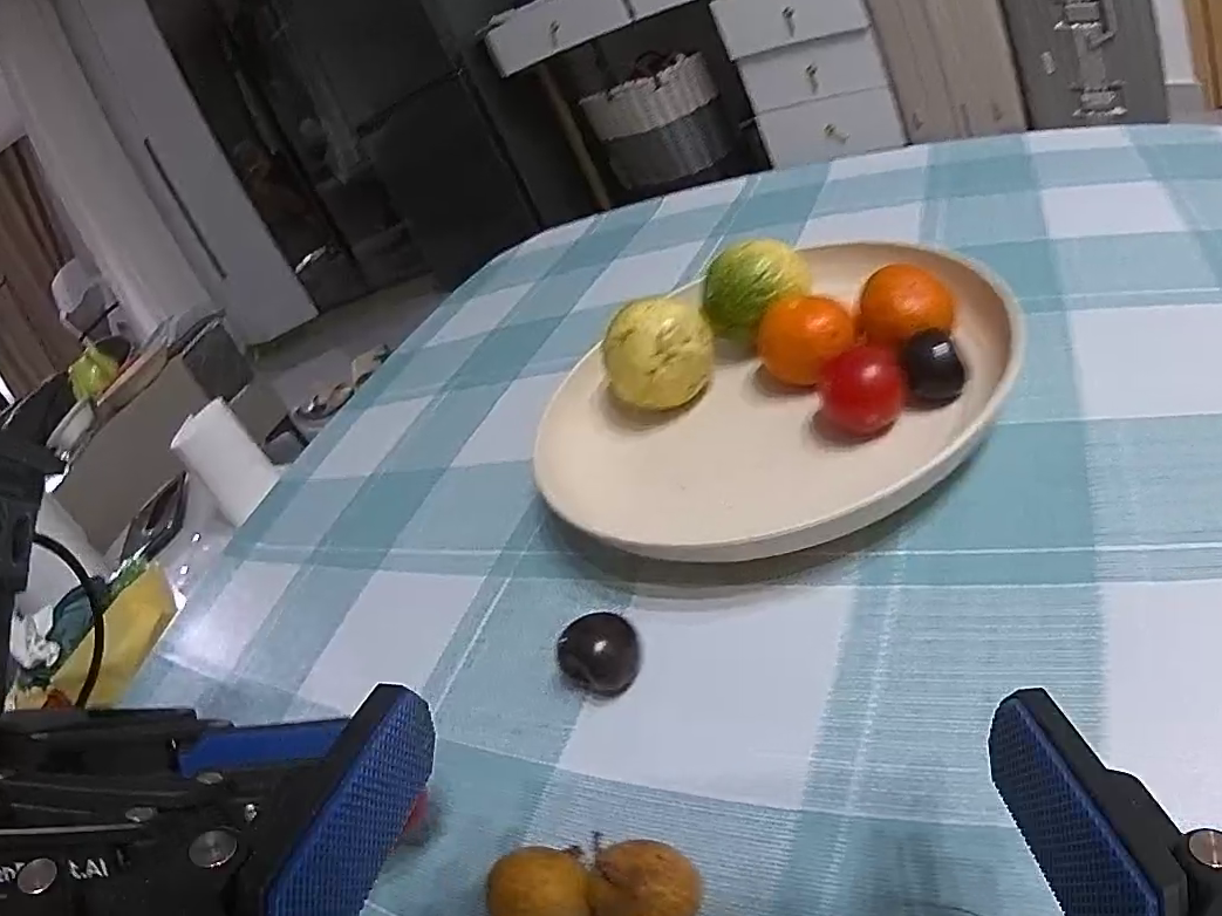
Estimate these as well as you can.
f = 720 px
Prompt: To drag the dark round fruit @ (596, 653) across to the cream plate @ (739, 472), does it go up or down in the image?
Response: up

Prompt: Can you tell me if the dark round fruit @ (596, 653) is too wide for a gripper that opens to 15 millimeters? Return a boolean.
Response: true

